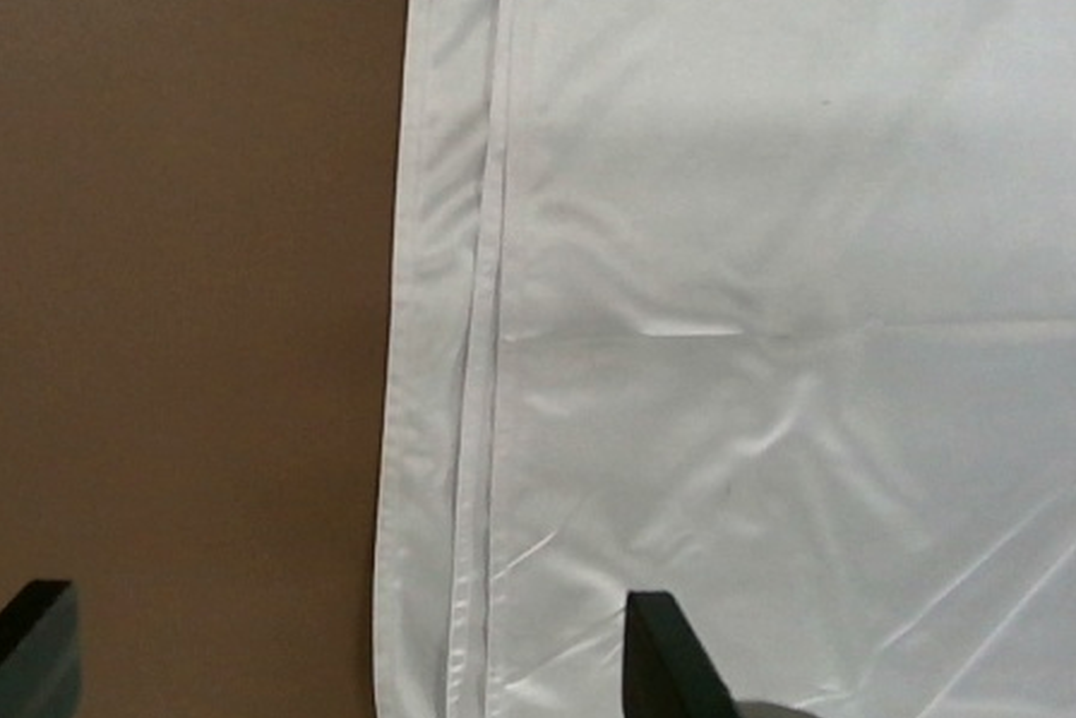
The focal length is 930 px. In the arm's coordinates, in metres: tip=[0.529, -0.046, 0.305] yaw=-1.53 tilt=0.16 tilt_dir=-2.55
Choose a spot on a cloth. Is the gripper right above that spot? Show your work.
Cloth: at (784, 270)
Spot straight below the gripper: (338, 272)
Error right in the picture ≈ 0.231 m
Error up in the picture ≈ -0.008 m
Picture right, in the arm's axes = (cos(yaw), sin(yaw)) = (cos(-1.53), sin(-1.53)) = (0.041, -0.999)
Picture up, in the arm's axes = (-sin(yaw), cos(yaw)) = (0.999, 0.041)
Move = error right × picture right + error up × picture up = 0.231 × (0.041, -0.999) + (-0.008) × (0.999, 0.041) = (0.001, -0.231) m
Target = tip + move = (0.529, -0.046) + (0.001, -0.231) = (0.530, -0.277) m
Distance to move = √(0.001² + (-0.231)²) = 0.231 m
Lined up (within 0.02 m)? 0.231 ≥ 0.02, so no
